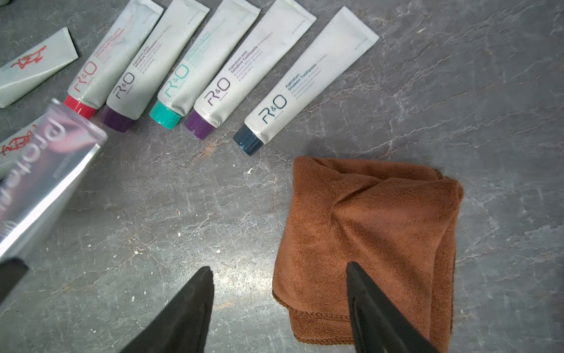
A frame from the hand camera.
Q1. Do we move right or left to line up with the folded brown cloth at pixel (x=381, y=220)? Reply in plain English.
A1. The side of the gripper that the folded brown cloth at pixel (x=381, y=220) is on is the right.

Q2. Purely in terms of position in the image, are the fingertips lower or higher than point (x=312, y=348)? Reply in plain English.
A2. In the image, the fingertips appear higher than point (x=312, y=348).

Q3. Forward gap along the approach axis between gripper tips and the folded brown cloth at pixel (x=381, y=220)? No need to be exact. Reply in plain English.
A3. Only counting the approach direction, the folded brown cloth at pixel (x=381, y=220) is forward of the fingertip plane by 75mm.

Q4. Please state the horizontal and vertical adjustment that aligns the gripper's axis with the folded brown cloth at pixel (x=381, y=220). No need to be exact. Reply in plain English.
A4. To center the folded brown cloth at pixel (x=381, y=220) on the tool axis, the gripper moves 89mm to the right and 24mm down.

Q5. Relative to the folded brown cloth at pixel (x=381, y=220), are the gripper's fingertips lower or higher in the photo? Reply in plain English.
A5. In the photo, the gripper's fingertips appear lower than the folded brown cloth at pixel (x=381, y=220).

